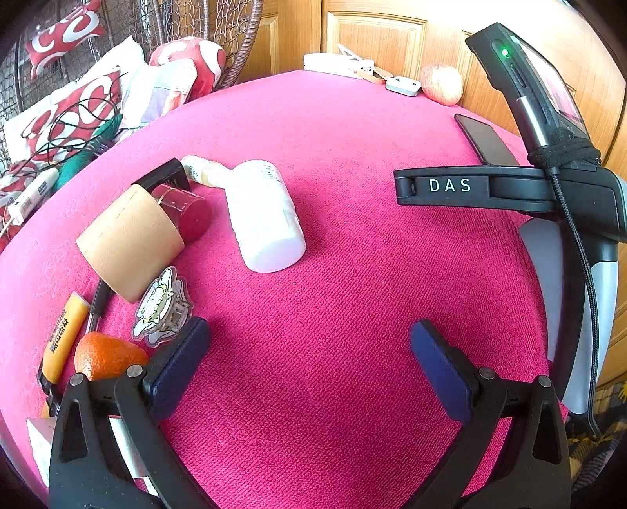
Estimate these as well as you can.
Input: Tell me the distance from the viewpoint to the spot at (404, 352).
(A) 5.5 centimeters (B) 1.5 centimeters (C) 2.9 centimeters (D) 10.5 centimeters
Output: (D)
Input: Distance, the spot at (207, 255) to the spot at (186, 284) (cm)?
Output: 2.3 centimeters
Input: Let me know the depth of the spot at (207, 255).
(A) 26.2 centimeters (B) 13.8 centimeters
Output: (B)
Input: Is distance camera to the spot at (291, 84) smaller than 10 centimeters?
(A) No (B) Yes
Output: (A)
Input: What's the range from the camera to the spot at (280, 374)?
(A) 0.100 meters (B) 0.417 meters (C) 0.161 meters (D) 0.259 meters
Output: (A)
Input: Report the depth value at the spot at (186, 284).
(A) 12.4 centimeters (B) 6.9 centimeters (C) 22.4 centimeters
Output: (A)
